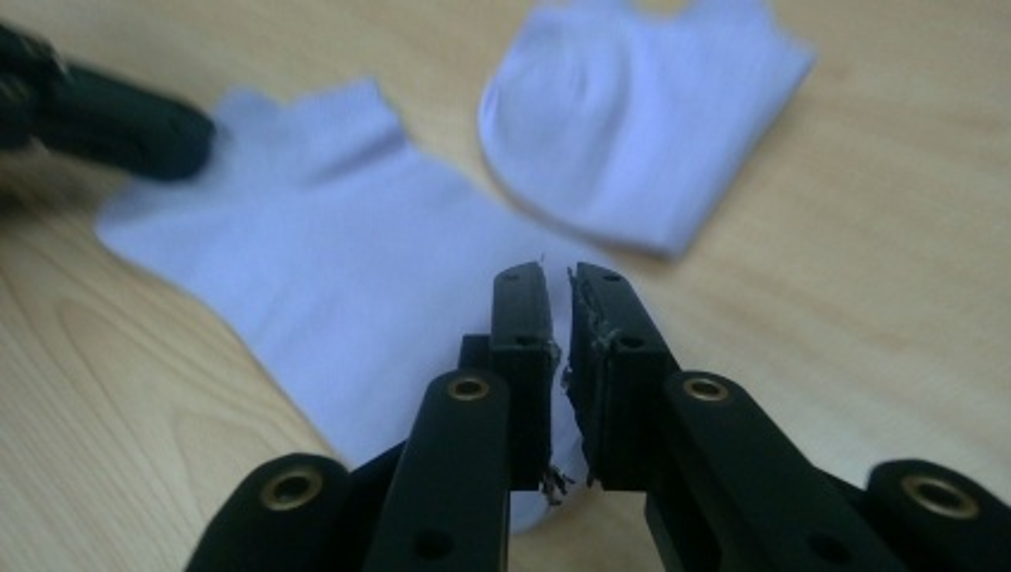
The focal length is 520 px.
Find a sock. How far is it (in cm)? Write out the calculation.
Pixel: (342, 246)
Edge pixels: (258, 359), (437, 161)
Span in pixels = √((437 - 258)² + (359 - 161)²) = 267 px
True span ≈ 8.2 cm
Depth = focal length · true span / span in pixels = 520 · 8.2 / 267 = 16.0 cm
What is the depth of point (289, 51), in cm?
20.8
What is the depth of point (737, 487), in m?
0.051
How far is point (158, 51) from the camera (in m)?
0.213
